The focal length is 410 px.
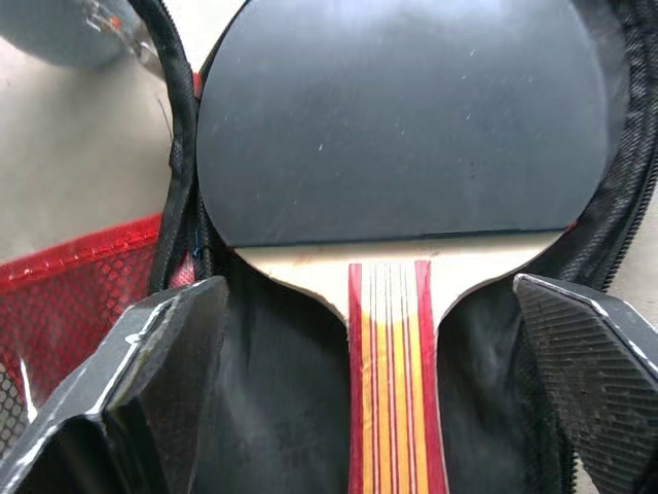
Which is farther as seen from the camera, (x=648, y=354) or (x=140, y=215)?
(x=140, y=215)

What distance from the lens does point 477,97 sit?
0.145m

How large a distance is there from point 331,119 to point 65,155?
0.490ft

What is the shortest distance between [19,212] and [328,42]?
0.578ft

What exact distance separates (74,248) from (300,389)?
0.363 feet

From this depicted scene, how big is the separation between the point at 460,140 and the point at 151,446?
0.129 m

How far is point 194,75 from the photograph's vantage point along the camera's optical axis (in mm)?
172

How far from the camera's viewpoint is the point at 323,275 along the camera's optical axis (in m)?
0.135

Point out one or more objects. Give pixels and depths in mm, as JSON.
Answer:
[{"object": "striped wooden handle", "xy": [391, 382], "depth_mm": 113}]

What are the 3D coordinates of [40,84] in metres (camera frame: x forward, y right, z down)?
(0.229, -0.162, -0.093)

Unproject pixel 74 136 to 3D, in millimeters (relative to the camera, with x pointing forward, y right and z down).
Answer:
(213, -132, -59)

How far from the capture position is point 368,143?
149 millimetres

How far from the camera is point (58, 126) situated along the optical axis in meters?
0.218

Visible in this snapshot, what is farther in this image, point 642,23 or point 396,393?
point 642,23

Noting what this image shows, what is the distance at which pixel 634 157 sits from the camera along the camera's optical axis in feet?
0.432

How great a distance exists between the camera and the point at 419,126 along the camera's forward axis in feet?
0.481

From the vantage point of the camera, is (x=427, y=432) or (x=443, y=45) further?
(x=443, y=45)

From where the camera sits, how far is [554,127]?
13.7cm
